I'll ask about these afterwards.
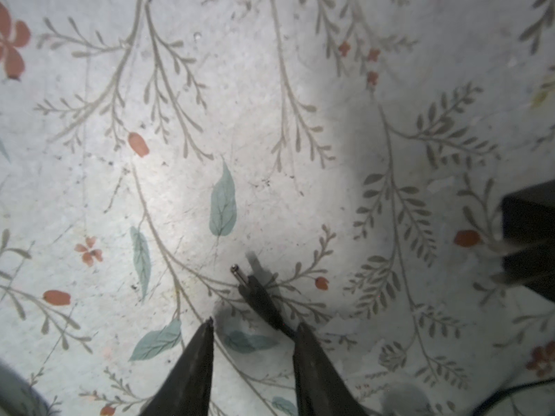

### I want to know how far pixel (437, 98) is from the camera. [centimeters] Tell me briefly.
I'd say 8.5 cm.

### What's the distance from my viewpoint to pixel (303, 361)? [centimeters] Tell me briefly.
Depth: 8.6 cm.

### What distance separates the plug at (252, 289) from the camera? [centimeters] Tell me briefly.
Roughly 9.8 cm from the viewpoint.

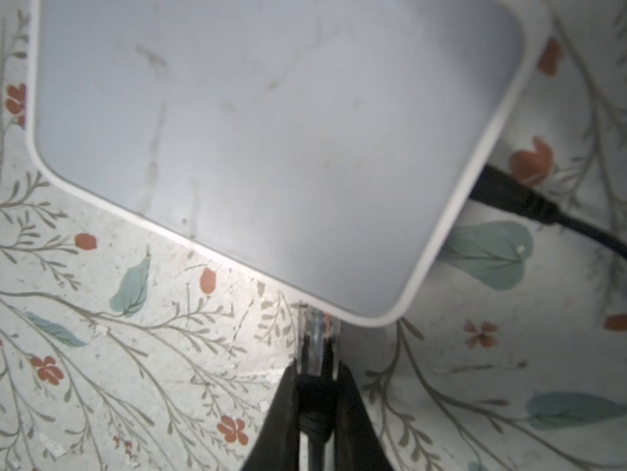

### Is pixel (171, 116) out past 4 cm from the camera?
Yes.

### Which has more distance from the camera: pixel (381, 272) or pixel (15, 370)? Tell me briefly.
Probably pixel (15, 370).

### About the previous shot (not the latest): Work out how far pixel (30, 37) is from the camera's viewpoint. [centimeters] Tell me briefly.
Somewhere near 6.4 cm.

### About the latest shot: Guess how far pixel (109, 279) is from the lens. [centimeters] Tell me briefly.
Estimated at 10.3 cm.

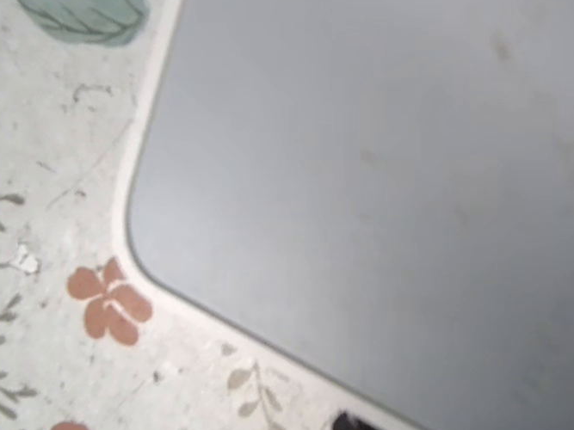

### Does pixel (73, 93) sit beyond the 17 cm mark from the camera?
No.

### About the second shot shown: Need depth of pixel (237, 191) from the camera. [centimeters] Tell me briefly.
It's roughly 6.4 cm from the lens.

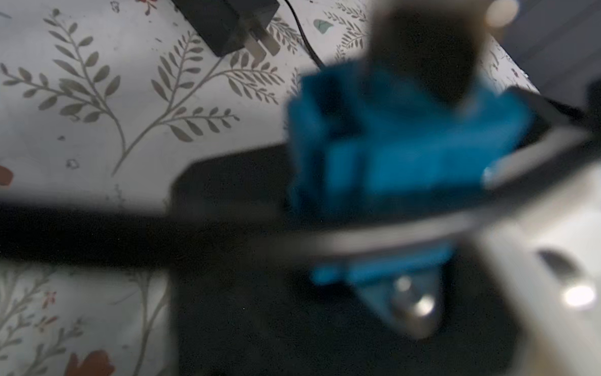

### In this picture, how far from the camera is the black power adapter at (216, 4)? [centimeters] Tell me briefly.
15.0 cm from the camera.

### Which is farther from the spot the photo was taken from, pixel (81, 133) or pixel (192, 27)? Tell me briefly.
Pixel (192, 27) lies farther out.

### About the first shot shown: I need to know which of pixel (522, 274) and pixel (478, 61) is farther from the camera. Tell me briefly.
I'd go with pixel (522, 274).

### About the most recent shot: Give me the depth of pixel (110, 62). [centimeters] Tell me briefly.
12.7 cm or so.

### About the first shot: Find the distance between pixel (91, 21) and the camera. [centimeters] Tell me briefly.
It's roughly 6.5 cm from the lens.

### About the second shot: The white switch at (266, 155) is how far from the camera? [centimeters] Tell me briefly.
6.0 cm.

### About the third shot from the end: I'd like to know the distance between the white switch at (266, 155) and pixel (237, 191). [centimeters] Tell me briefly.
Roughly 1.1 cm.

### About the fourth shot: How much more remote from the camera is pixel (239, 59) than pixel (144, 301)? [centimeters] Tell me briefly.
7.5 cm.

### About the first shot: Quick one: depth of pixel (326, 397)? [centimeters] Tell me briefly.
Somewhere near 6.6 cm.

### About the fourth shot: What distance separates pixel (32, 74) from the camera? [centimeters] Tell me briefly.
I'd say 10.8 cm.

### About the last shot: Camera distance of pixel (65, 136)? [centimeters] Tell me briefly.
10.5 cm.

